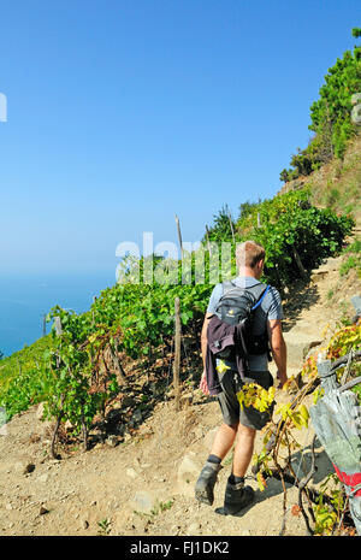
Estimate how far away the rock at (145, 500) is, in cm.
366.2
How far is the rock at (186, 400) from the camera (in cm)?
535.2
